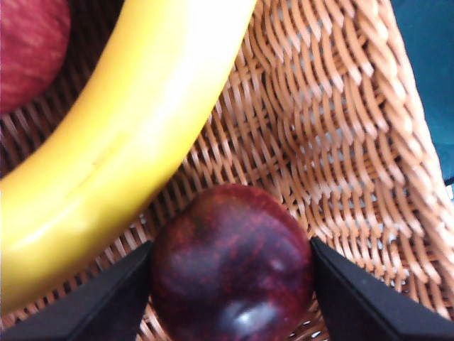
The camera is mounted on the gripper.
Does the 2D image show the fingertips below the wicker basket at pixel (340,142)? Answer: yes
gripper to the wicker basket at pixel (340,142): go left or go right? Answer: right
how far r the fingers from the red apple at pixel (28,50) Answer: 9.4 cm
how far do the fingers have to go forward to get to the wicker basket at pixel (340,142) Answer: 2.0 cm
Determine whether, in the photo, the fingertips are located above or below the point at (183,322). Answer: above
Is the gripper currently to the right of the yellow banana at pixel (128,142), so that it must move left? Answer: yes
